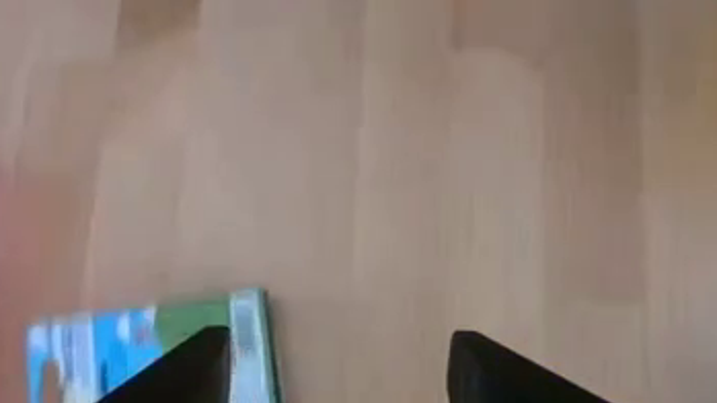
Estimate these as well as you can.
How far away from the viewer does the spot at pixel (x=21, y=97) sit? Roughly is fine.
Roughly 37 cm.
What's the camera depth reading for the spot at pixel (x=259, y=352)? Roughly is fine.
Roughly 30 cm.
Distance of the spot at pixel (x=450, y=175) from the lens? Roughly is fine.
Roughly 35 cm.
